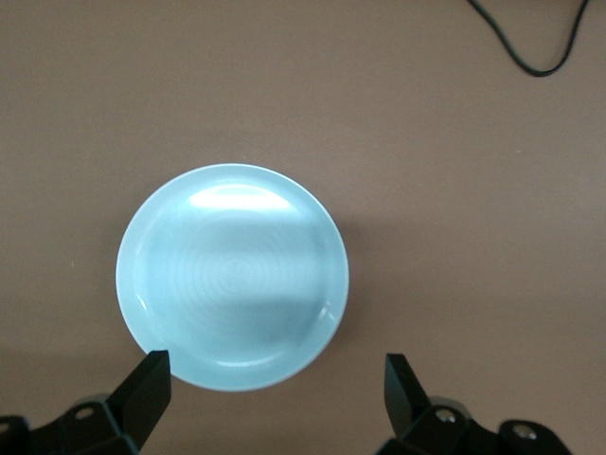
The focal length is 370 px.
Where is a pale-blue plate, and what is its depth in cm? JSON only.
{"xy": [232, 275], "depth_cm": 30.7}
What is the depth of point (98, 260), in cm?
30.2
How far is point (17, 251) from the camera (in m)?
0.30
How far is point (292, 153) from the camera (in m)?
0.31
